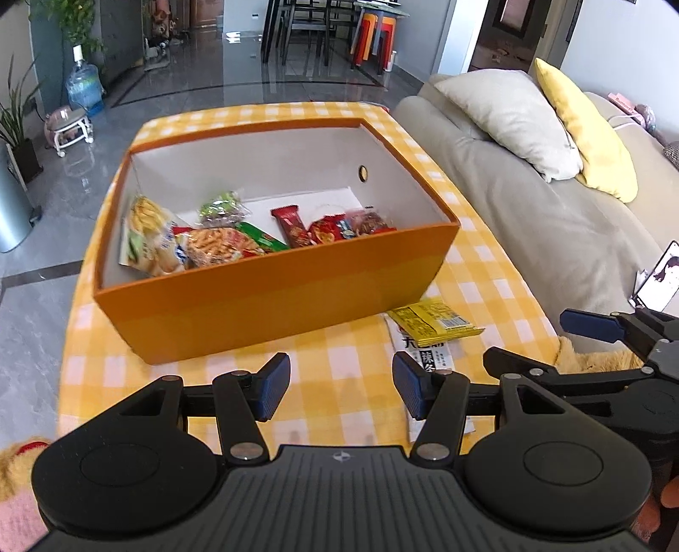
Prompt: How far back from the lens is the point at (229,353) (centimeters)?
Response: roughly 26.9 cm

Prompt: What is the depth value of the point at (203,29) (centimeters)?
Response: roughly 335.6 cm

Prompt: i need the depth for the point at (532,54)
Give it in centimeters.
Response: roughly 289.6 cm

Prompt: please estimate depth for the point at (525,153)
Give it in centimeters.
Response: roughly 60.4 cm

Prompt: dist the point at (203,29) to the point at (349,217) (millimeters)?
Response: roughly 5344 mm

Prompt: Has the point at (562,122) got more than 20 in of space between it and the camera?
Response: yep

